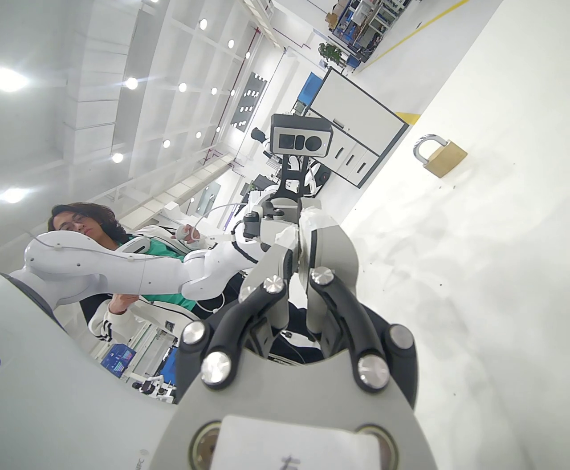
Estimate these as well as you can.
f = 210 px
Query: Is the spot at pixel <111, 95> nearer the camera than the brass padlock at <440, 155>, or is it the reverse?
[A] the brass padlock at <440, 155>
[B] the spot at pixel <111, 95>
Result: [A]
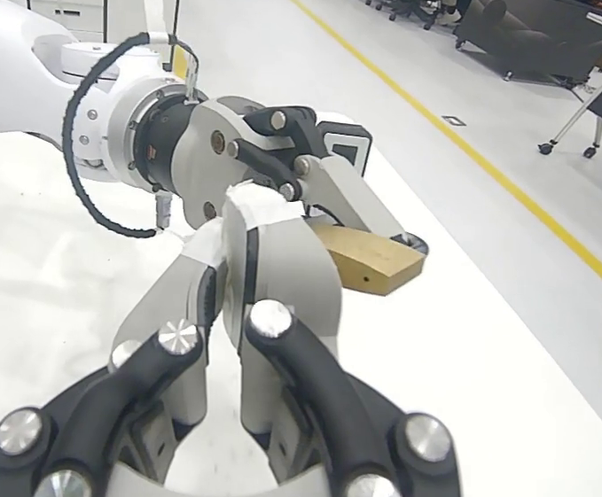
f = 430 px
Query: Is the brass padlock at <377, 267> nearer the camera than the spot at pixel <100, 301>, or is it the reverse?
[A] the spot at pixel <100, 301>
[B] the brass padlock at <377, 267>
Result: [B]
